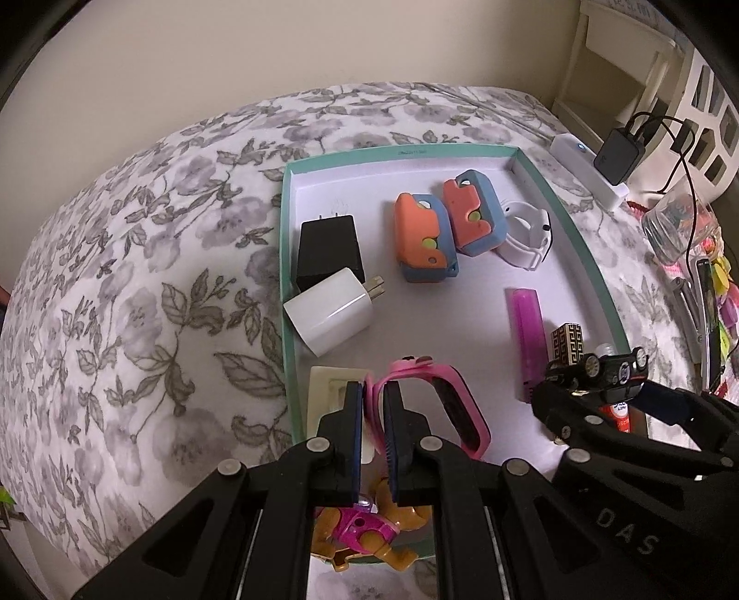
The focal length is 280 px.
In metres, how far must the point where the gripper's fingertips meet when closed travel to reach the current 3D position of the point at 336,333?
0.042

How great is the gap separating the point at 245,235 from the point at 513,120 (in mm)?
385

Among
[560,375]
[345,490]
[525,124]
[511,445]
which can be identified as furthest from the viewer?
[525,124]

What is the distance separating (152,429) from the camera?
6.36 inches

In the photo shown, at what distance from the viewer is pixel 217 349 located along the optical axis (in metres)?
0.186

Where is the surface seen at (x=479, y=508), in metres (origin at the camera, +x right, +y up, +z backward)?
(0.025, -0.042, -0.049)

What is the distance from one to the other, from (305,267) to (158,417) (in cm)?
16.5

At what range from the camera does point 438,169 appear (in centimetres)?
24.3

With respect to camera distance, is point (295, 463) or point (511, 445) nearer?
point (295, 463)

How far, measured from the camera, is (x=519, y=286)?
193 mm

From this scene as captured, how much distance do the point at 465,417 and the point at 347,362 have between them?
84 millimetres

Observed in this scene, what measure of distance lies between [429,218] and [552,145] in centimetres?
25.7

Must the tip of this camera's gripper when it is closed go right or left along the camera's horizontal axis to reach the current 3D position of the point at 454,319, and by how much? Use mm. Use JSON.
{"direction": "right", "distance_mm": 58}

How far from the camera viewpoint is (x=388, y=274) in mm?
201

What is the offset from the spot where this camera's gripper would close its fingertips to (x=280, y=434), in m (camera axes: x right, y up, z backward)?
(-0.055, -0.040, -0.033)

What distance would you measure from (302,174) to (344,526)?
0.263 metres

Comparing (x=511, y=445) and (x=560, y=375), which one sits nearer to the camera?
(x=560, y=375)

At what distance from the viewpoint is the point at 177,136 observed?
0.331 meters

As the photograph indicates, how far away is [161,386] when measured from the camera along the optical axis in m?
0.175

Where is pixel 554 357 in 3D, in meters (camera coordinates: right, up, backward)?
(0.132, -0.028, -0.169)

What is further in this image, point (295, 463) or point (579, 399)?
point (579, 399)

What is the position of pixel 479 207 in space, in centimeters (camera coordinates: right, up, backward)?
(8.1, 8.0, -18.6)

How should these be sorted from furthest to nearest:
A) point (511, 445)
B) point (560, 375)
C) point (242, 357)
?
point (242, 357) → point (511, 445) → point (560, 375)

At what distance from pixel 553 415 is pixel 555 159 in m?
0.344

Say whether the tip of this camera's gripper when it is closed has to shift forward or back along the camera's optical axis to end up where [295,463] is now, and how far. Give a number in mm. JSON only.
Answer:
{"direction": "back", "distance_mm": 64}

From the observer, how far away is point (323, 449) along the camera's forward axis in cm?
7.3

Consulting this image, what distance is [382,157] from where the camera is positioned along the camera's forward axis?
0.228 meters
